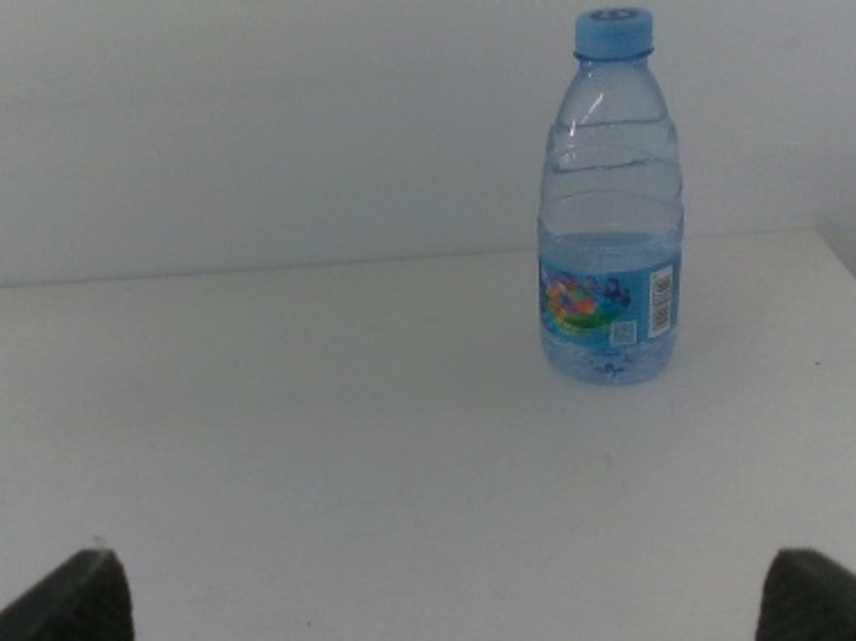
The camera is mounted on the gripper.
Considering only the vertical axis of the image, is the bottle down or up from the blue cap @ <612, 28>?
down

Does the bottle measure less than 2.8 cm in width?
No

